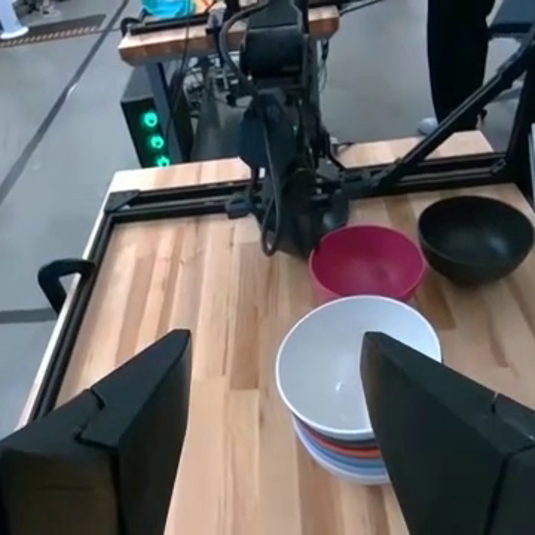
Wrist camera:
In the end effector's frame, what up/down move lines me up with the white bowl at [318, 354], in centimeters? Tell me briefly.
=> Shift 18.2cm down.
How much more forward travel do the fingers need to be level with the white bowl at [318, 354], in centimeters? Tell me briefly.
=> Close to 32.0cm.
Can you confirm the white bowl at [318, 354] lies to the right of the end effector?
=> Yes
